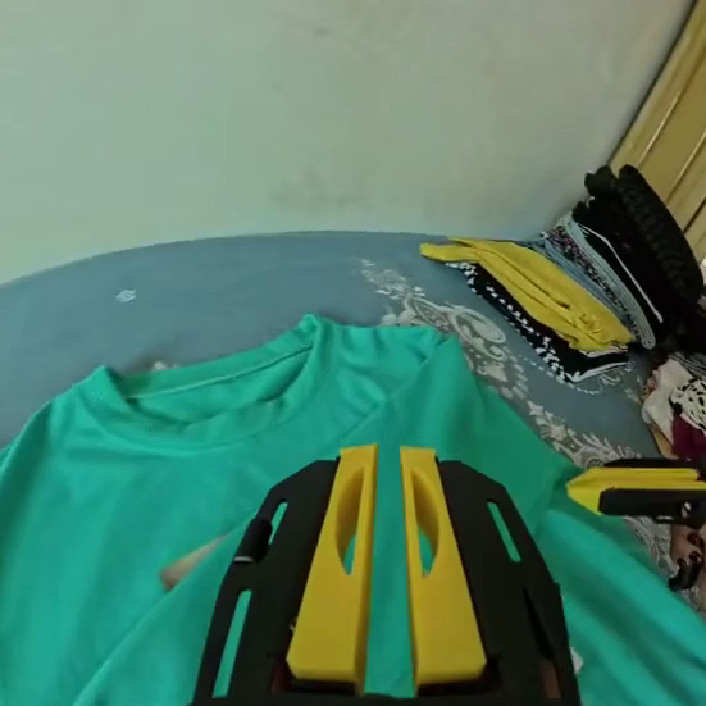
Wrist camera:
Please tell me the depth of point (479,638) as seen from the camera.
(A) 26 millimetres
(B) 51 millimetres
B

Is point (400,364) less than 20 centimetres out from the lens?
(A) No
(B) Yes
A

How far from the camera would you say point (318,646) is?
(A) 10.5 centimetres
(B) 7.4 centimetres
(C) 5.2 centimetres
C

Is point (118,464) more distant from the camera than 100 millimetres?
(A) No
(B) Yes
B

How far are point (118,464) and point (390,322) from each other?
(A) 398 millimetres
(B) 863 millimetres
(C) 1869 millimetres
A

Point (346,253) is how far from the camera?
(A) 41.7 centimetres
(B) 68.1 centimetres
B

